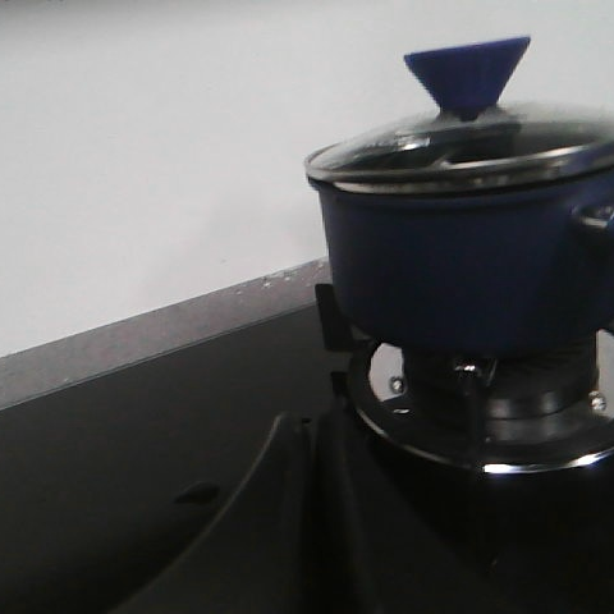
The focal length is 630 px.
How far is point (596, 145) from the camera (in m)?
0.254
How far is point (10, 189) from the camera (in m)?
0.490
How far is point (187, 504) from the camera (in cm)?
32.8
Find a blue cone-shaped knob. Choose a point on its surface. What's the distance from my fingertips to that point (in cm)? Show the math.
Where the fingertips would meet: at (310, 460), depth ≈ 11.6 cm
Blue cone-shaped knob: at (466, 73), depth ≈ 29.5 cm
Forward = object depth - fingertip depth = 29.5 - 11.6 = 17.9 cm
Right of the fingertips ≈ 7.2 cm
Down from the fingertips ≈ -13.0 cm
Distance = √(forward² + right² + down²) = √(17.9² + 7.2² + (-13.0)²) = 23.3 cm
